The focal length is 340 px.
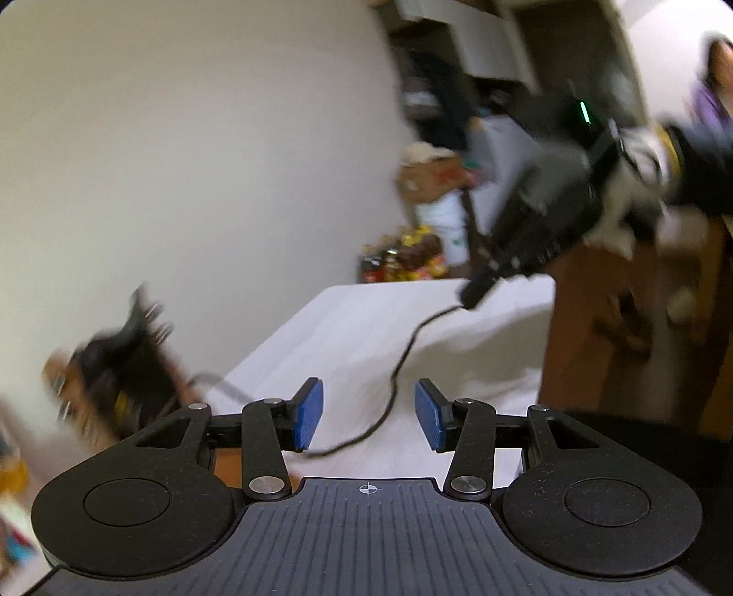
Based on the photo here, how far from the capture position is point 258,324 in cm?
170.1

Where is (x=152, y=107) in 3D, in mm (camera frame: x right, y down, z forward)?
(-982, -884, 1133)

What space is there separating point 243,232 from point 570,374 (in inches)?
61.76

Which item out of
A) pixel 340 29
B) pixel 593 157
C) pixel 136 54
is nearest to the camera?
pixel 593 157

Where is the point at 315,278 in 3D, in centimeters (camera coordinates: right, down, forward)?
(-29.3, -13.1, 188.6)

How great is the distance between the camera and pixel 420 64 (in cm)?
201.6

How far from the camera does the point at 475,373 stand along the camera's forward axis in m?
0.320

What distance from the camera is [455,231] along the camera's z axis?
2.169 metres

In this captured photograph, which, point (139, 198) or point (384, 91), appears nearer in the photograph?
point (139, 198)

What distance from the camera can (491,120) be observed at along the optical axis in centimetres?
223.4

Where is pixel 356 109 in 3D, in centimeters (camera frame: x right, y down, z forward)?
(-7.1, -118.8, 187.8)

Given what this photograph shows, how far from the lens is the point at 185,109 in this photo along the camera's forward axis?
1243 mm

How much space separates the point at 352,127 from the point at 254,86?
26.23 inches

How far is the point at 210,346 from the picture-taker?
1.536 metres

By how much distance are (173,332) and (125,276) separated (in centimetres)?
35.2

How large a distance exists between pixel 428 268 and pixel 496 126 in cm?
134.4

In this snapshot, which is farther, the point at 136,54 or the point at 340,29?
the point at 340,29

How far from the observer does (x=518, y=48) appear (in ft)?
7.953

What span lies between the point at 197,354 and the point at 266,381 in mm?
1286

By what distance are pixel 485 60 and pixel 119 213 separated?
2744 millimetres

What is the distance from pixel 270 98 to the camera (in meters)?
1.512

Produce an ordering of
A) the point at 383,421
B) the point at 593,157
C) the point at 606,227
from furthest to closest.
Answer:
the point at 383,421
the point at 606,227
the point at 593,157
